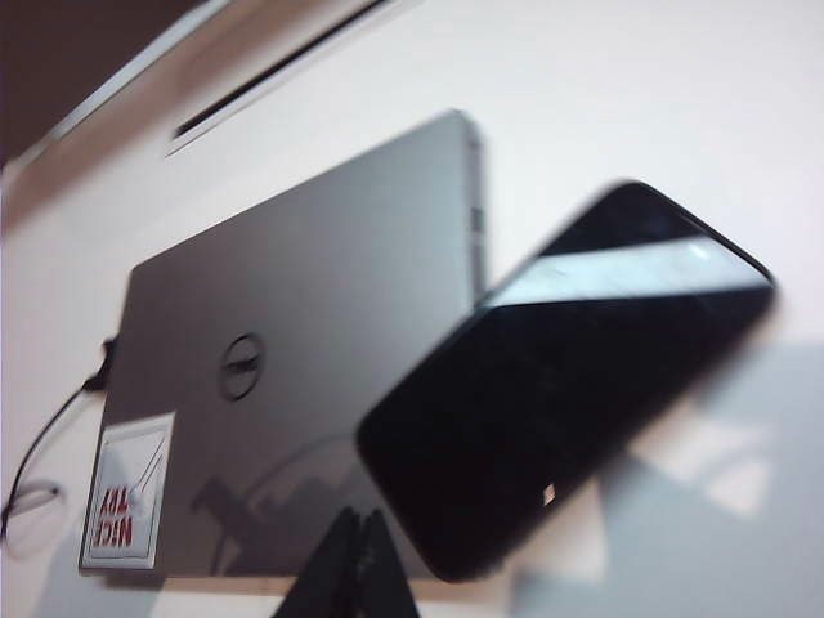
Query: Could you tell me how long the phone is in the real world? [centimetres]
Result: 16.5 cm
